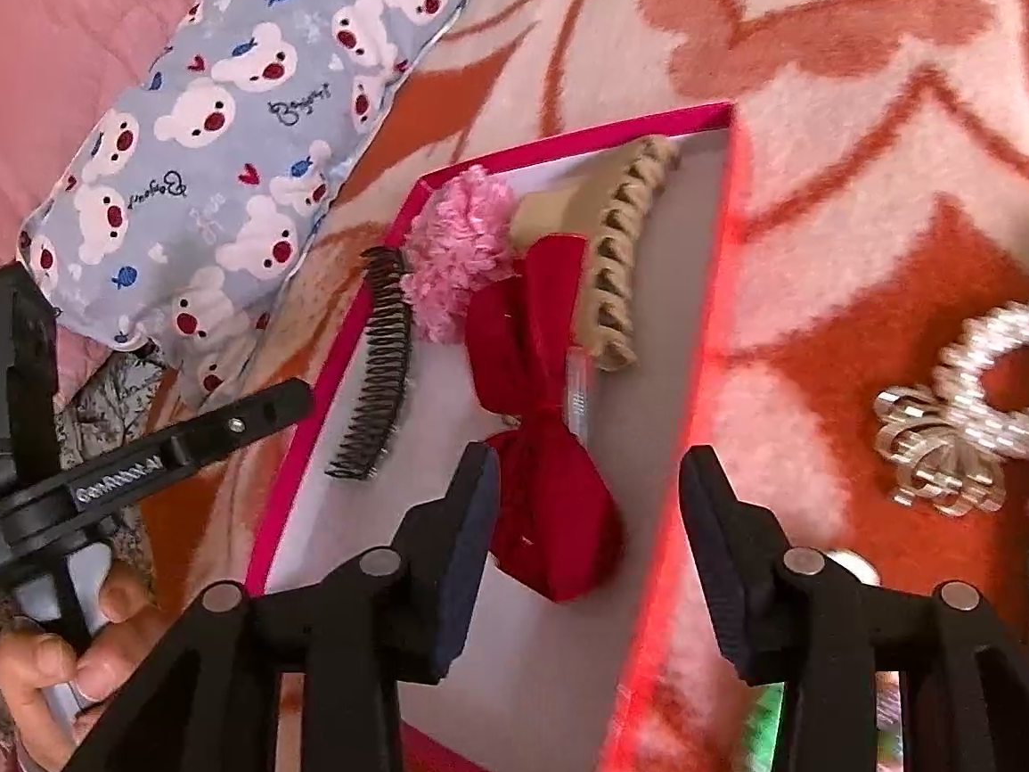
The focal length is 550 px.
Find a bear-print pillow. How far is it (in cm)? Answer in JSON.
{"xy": [191, 201], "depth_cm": 35.7}
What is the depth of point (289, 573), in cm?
23.8
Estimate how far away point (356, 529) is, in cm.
24.0
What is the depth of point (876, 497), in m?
0.151
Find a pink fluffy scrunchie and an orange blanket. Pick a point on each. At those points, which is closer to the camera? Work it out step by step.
Pink fluffy scrunchie: pixel (459, 242), depth: about 26.2 cm
Orange blanket: pixel (968, 48), depth: about 20.0 cm
Depths: 20.0 < 26.2
Answer: orange blanket
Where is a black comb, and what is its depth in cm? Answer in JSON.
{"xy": [389, 326], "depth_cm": 28.2}
